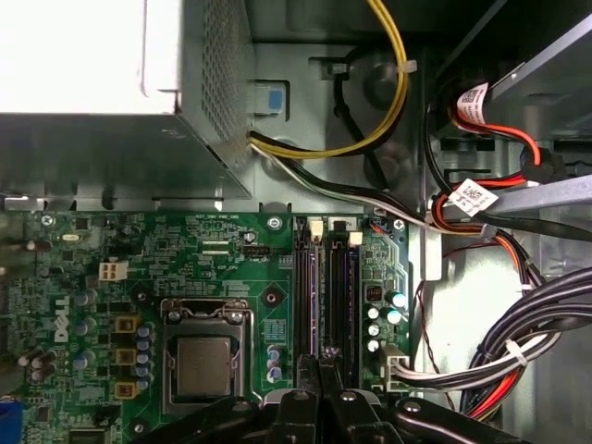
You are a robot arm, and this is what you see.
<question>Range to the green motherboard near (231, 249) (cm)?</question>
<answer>21.5 cm</answer>
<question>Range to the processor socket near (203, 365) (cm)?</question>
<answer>20.5 cm</answer>
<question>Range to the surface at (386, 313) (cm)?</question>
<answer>20.6 cm</answer>
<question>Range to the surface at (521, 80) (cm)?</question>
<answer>14.2 cm</answer>
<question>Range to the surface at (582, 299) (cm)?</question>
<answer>15.1 cm</answer>
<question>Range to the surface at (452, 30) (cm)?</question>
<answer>21.0 cm</answer>
